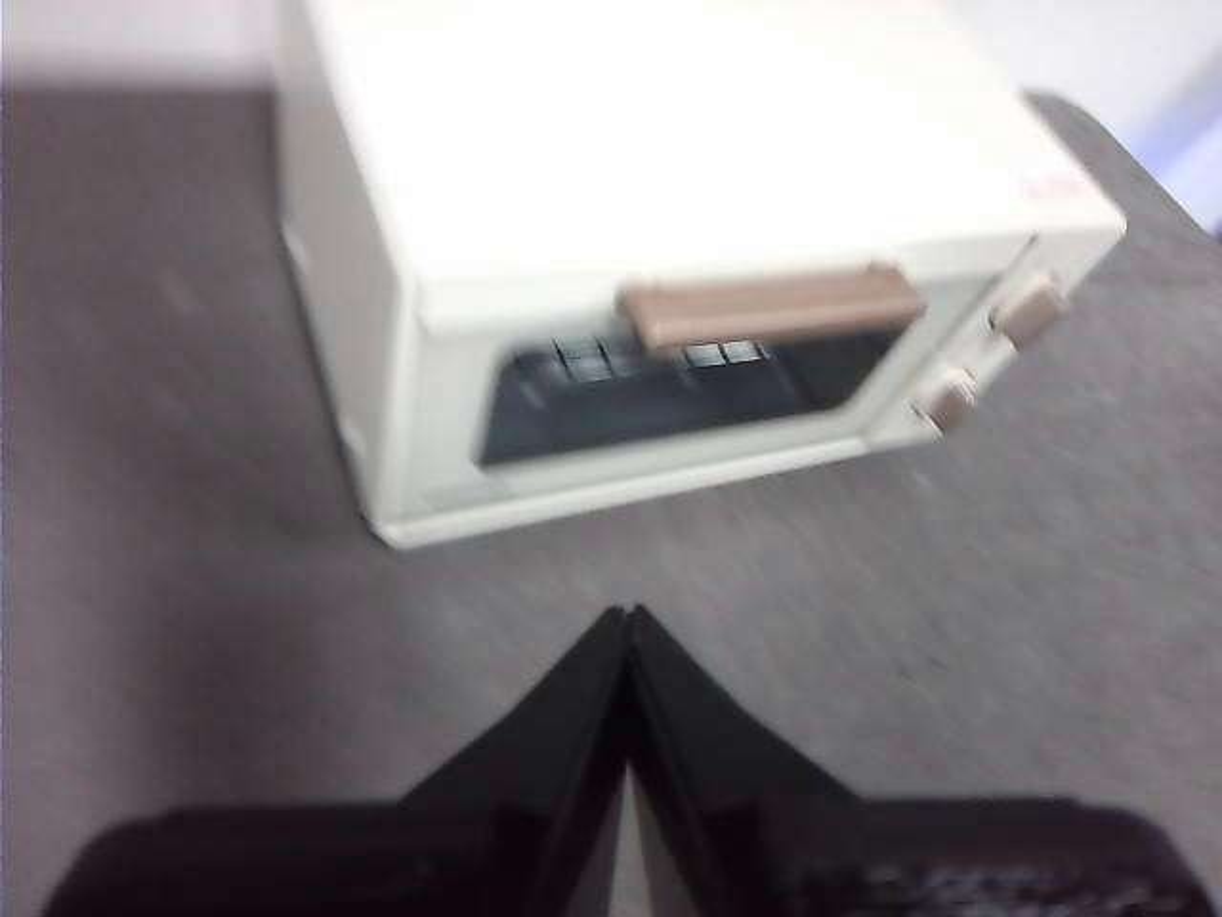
Q1. Tell me how wide the beige bar handle is. (in cm) Answer in JSON.
A1. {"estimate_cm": 2.6}

Q2. what is distance of the beige bar handle to the camera
(in cm) Answer in JSON.
A2. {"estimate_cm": 34.3}

